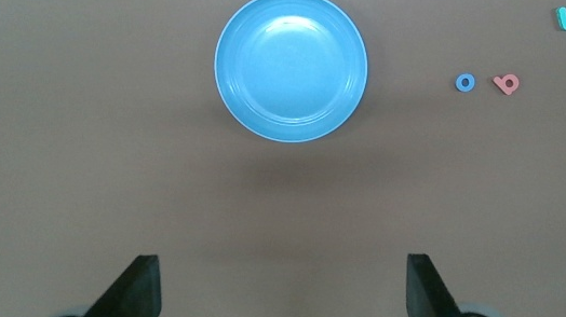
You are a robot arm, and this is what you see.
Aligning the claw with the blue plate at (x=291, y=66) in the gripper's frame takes 1.7 centimeters left and 7.9 centimeters up.
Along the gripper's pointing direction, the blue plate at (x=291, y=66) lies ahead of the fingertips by 40.3 centimeters.
